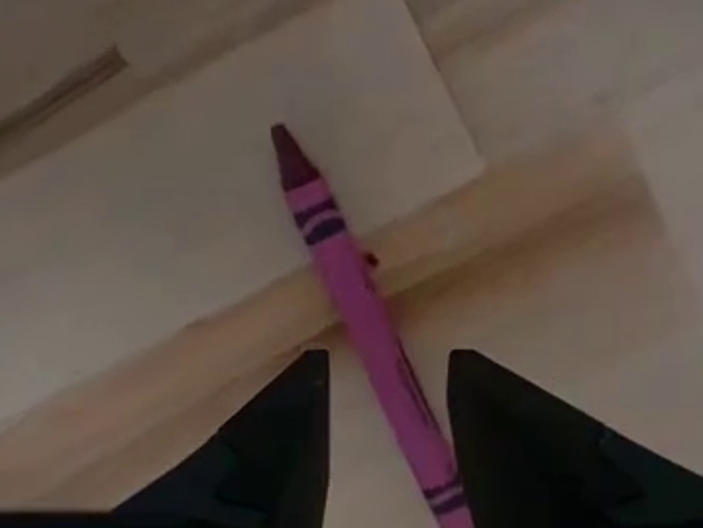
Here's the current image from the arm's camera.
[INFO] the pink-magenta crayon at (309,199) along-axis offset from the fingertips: 2 centimeters
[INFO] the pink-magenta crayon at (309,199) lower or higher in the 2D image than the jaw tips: higher
